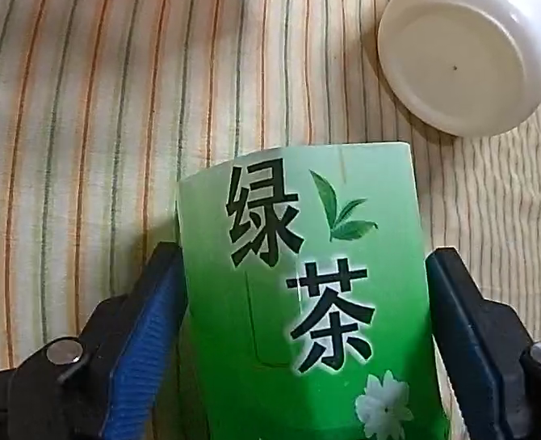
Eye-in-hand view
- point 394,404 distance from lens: 9.5 cm
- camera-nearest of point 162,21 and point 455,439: point 162,21
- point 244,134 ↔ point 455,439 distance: 16.0 cm
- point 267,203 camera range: 9.8 cm
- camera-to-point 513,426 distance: 6.9 cm
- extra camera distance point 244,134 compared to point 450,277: 4.9 cm
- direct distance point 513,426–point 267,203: 6.2 cm
